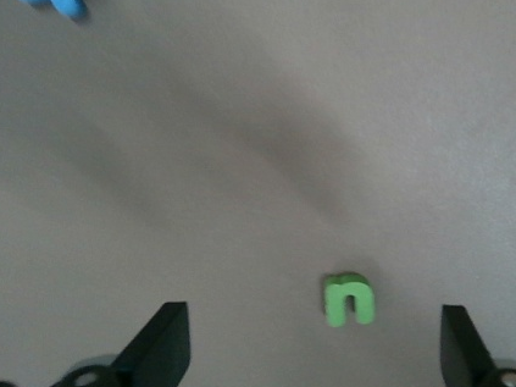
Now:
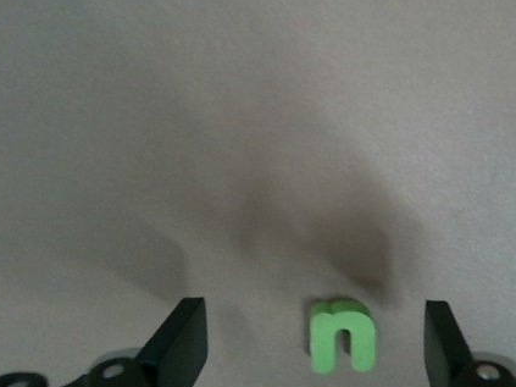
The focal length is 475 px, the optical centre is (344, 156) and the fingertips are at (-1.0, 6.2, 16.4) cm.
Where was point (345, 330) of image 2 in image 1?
[351, 296]
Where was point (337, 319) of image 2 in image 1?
[344, 288]
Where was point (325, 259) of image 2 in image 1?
[332, 242]
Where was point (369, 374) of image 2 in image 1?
[370, 326]
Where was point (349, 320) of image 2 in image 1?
[353, 288]
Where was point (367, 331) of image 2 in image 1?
[367, 295]
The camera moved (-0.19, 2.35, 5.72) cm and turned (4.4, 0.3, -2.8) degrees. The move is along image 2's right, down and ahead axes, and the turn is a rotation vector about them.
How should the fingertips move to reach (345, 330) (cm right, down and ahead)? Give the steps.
Match in image 1: (351, 296)
Lens distortion: small
Without the rotation = (351, 296) rotated by (-4.4, -0.3, 2.8) degrees = (341, 337)
Parallax in y = 337 - 330 = 7 px, too small to triangulate
Depth by eye ~ 17.4 cm
Right of the camera = (x - centre x) * depth / focal length = (345 - 344) * 17.4 / 475 = 0.0 cm
Down from the camera = (y - centre y) * depth / focal length = (330 - 156) * 17.4 / 475 = 6.4 cm
From the fingertips = (right, down, depth) - fingertips = (0.0, 6.4, 17.4) - (-1.0, 6.2, 16.4) = (1.0, 0.2, 1.0) cm
Would closing now pinch that exact spot? maybe
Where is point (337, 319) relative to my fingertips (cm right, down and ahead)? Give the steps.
Match in image 1: (344, 288)
Lens distortion: small
Without the rotation = (344, 288) rotated by (-4.4, -0.3, 2.8) degrees = (334, 328)
Parallax in y = 328 - 319 = 9 px, too small to triangulate
Depth by eye ~ 16.5 cm
Right of the camera = (x - centre x) * depth / focal length = (337 - 344) * 16.5 / 475 = -0.2 cm
Down from the camera = (y - centre y) * depth / focal length = (319 - 156) * 16.5 / 475 = 5.7 cm
From the fingertips = (right, down, depth) - fingertips = (-0.2, 5.7, 16.5) - (-1.0, 6.2, 16.4) = (0.8, -0.5, 0.1) cm
Would closing now pinch that exact spot? yes
